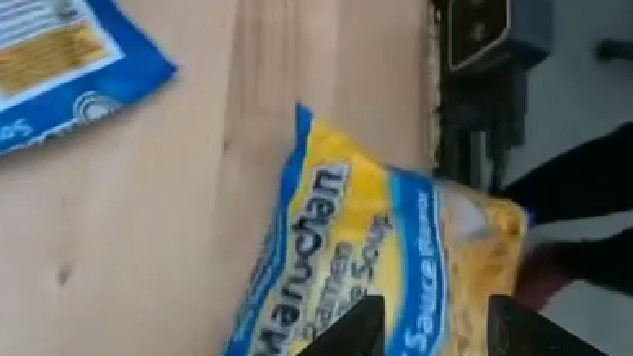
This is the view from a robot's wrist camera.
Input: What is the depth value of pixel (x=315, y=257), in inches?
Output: 8.0 inches.
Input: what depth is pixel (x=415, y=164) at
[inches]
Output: Looks like 9.8 inches.
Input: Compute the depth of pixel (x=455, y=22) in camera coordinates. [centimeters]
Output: Approximately 24.9 centimeters.
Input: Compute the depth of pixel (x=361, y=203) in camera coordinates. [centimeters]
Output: It's about 21.2 centimeters away.
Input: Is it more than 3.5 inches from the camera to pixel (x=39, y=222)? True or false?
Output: True.
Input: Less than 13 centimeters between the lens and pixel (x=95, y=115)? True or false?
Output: False.
